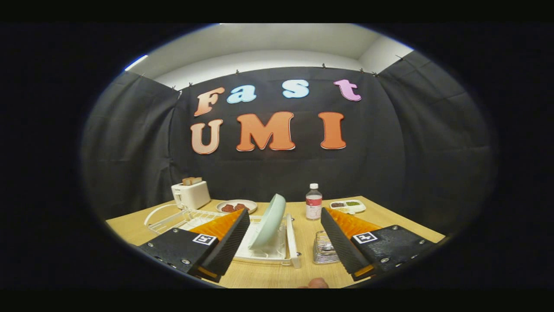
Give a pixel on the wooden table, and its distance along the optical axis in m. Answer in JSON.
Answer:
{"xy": [389, 219], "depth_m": 0.385}

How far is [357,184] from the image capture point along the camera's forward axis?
770 mm

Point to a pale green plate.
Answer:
(269, 222)

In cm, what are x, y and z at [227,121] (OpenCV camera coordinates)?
(-34.7, -30.8, 85.4)

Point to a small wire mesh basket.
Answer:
(324, 249)

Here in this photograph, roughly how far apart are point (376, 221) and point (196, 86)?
1.562 meters

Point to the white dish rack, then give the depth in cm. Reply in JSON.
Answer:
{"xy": [292, 242], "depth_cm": 22.6}

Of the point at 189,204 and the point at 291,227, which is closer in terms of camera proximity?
the point at 291,227

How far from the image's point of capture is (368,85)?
0.727m

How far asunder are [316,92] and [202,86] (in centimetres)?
90.1

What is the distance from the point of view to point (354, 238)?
0.069 meters

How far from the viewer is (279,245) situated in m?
0.335

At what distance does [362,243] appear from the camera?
6.0 centimetres

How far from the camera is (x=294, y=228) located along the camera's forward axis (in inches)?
18.12

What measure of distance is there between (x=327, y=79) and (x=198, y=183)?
3.557 feet

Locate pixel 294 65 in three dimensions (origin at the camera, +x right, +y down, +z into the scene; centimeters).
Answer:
(11.3, -90.2, 89.2)

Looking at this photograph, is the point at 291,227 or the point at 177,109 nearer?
the point at 291,227

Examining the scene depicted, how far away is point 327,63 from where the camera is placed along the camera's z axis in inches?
34.22

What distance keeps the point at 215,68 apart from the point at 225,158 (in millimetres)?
1031

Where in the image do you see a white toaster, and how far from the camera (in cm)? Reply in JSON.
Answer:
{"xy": [191, 195], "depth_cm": 56.3}

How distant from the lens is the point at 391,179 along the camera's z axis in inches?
28.31

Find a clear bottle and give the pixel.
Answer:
(314,202)

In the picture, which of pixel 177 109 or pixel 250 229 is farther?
pixel 177 109
